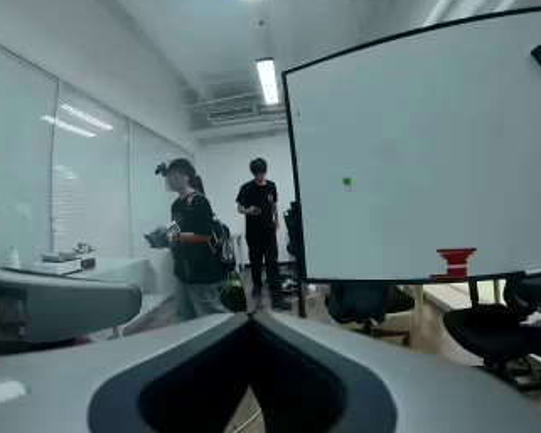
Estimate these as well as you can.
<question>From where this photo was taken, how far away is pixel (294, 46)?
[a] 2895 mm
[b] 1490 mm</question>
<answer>a</answer>
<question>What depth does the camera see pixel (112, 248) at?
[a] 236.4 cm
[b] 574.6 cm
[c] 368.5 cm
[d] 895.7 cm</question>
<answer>a</answer>
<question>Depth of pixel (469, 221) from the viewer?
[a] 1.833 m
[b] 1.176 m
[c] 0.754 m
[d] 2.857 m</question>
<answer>c</answer>
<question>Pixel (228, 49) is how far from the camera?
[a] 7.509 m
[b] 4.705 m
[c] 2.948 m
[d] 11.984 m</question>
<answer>c</answer>
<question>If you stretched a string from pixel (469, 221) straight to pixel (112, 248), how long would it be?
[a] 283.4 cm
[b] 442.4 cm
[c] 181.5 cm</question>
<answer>a</answer>
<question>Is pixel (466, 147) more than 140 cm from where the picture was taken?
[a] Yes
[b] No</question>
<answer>b</answer>
